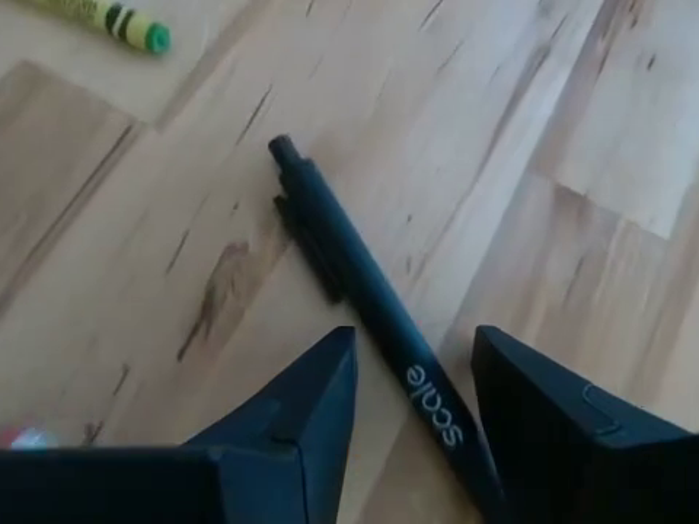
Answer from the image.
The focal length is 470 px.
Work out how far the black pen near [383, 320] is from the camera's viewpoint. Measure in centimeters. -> Roughly 10.2 centimeters.
